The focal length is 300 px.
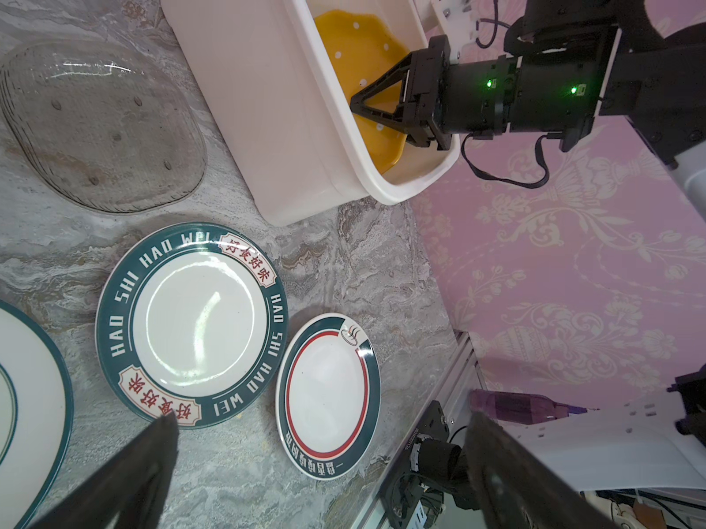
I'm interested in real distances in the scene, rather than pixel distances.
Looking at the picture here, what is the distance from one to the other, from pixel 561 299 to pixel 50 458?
74.5 centimetres

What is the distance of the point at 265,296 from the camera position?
0.336 metres

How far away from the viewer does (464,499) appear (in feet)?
1.375

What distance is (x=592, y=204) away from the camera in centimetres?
54.4

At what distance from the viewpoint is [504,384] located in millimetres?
742

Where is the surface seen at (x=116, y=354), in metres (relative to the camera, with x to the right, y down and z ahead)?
(-0.189, 0.067, 0.219)

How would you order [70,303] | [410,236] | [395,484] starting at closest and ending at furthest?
[70,303] < [395,484] < [410,236]

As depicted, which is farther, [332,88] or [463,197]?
[463,197]

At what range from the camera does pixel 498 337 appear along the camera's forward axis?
0.712 meters

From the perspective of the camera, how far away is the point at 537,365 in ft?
2.249

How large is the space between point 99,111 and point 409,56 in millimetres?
290

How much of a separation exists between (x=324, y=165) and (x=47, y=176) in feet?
0.735

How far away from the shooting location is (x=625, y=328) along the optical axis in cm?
57.8

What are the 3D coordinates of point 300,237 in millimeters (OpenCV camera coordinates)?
(-74, -35, 403)

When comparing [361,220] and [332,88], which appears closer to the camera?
[332,88]

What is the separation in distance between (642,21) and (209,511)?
0.485 m

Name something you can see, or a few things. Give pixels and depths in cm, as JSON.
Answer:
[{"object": "orange dotted plate", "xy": [359, 55], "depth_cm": 33.1}]

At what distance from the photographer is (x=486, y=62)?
26.5 centimetres
